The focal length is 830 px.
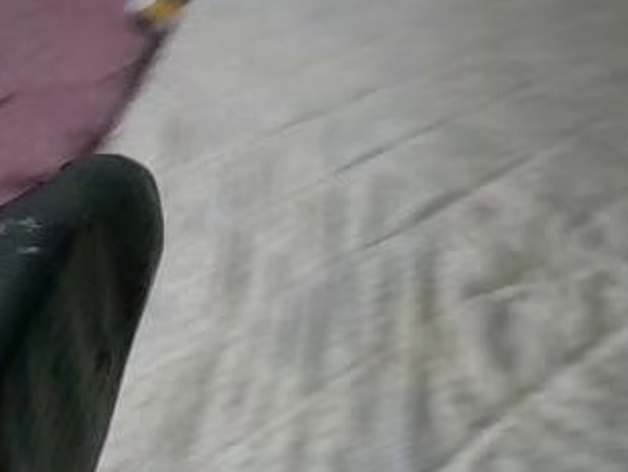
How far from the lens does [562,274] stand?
0.68 m

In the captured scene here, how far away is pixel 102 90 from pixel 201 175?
169mm

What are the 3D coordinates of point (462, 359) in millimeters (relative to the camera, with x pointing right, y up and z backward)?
(108, -89, -601)

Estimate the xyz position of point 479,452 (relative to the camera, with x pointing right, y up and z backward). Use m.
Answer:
(0.107, -0.139, -0.540)

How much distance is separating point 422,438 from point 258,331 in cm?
14.5

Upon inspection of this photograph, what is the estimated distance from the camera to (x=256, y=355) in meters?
0.60

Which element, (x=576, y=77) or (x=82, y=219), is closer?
(x=82, y=219)

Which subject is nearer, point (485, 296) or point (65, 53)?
point (485, 296)

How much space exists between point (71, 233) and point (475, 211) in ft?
2.23

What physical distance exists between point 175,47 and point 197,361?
485 millimetres

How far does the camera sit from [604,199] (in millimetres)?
759

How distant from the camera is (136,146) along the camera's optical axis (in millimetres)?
797

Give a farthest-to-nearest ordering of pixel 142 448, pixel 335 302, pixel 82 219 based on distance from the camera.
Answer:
pixel 335 302 → pixel 142 448 → pixel 82 219

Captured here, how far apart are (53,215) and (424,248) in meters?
0.63

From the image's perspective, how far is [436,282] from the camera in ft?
2.18

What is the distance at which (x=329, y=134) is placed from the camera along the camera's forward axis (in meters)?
0.83

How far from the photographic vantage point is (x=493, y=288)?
0.66m

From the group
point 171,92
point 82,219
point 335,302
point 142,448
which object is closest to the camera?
point 82,219

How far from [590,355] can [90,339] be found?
576mm

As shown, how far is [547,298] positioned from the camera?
65.4 centimetres

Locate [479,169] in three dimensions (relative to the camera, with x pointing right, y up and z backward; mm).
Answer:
(160, 65, -789)

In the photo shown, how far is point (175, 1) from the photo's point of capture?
103.0cm

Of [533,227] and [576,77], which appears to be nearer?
[533,227]
